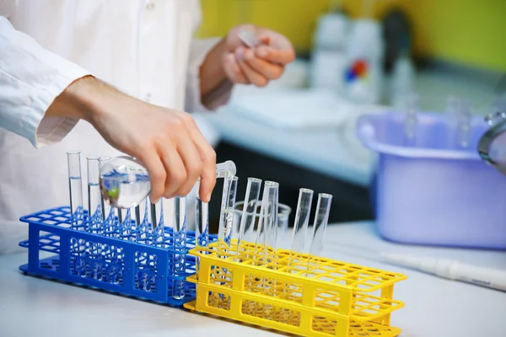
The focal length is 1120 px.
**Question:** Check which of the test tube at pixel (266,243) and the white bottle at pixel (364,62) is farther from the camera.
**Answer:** The white bottle.

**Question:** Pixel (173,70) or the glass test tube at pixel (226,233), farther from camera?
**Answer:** Pixel (173,70).

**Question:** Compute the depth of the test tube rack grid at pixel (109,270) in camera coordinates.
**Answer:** Approximately 1.3 meters.

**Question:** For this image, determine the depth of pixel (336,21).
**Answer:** Approximately 2.7 meters.

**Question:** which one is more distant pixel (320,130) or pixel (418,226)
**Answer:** Pixel (320,130).

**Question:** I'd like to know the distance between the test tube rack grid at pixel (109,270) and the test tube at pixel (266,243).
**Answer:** Approximately 0.2 meters.

